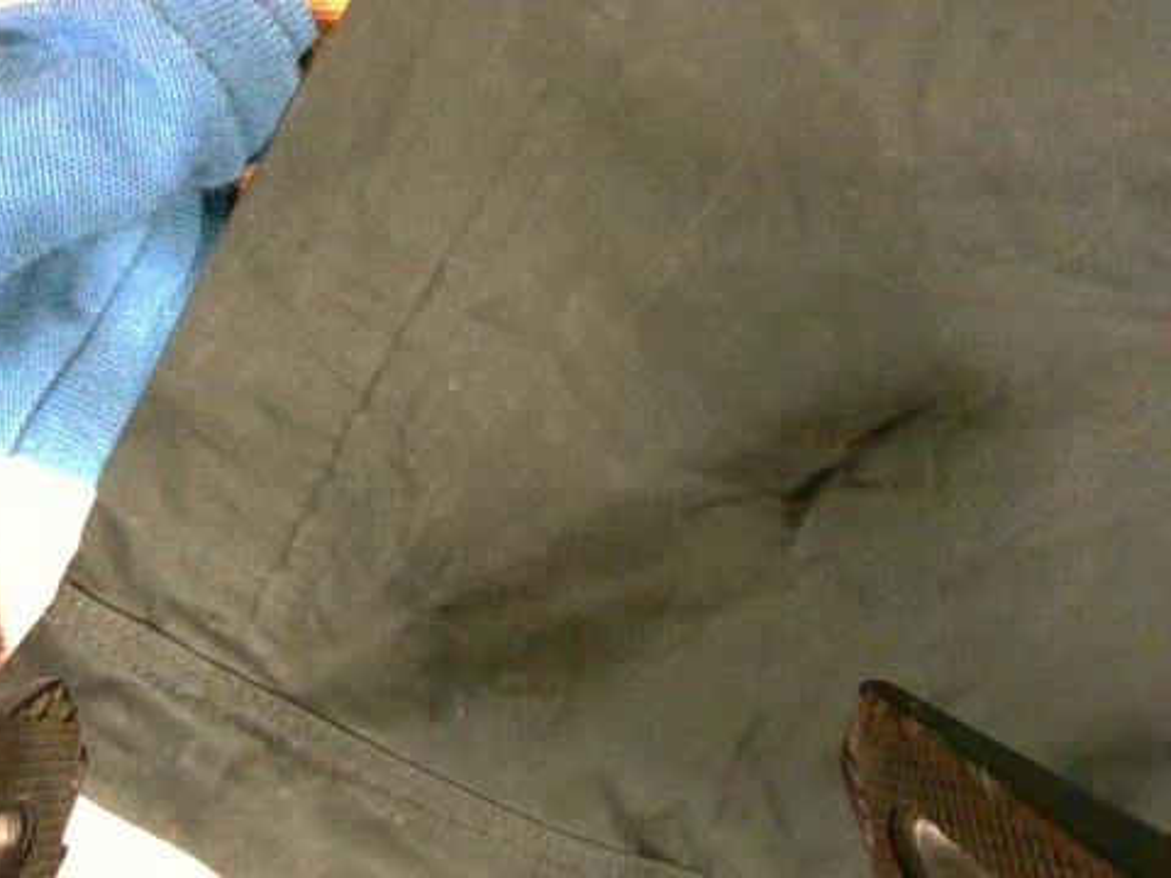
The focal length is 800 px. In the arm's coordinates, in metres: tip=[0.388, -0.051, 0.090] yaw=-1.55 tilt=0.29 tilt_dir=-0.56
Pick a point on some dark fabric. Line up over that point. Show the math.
Dark fabric: pixel (694, 406)
Going straight down, the gripper lands at: (398, 491)
Error right in the image ~ 0.075 m
Error up in the image ~ 0.019 m
Image right, in the arm's axes = (cos(yaw), sin(yaw)) = (cos(-1.55), sin(-1.55)) = (0.021, -1.000)
Image up, in the arm's axes = (-sin(yaw), cos(yaw)) = (1.000, 0.021)
Move = error right * image right + error up * image up = 0.075 * (0.021, -1.000) + 0.019 * (1.000, 0.021) = (0.021, -0.075) m
Target = tip + move = (0.388, -0.051) + (0.021, -0.075) = (0.409, -0.126) m
Length of the move = sqrt(0.021**2 + (-0.075)**2) = 0.078 m
Lined up before the move (within 0.02 m)? 0.078 >= 0.02, so no
